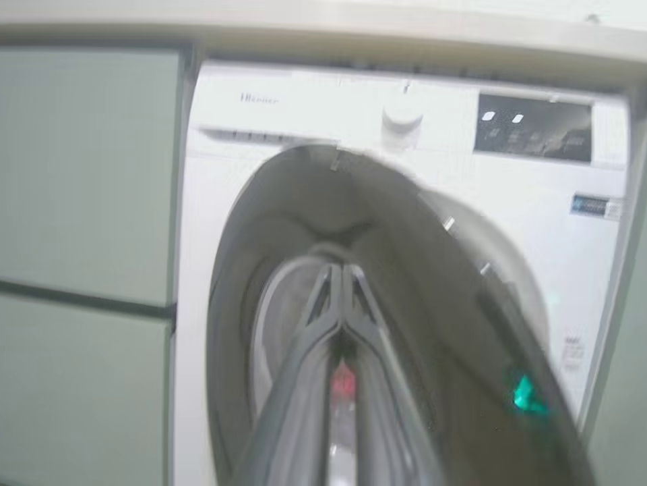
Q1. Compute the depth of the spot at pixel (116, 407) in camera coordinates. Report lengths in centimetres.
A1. ~60.1 cm

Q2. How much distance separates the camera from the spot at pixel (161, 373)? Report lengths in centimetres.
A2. ~57.8 cm

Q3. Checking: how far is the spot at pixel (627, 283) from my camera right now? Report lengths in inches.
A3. ~16.8 in

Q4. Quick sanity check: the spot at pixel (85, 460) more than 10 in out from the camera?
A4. yes

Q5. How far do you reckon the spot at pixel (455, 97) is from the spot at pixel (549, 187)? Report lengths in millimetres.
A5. ~177 mm

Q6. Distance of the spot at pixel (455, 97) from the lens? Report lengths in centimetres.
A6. ~43.5 cm

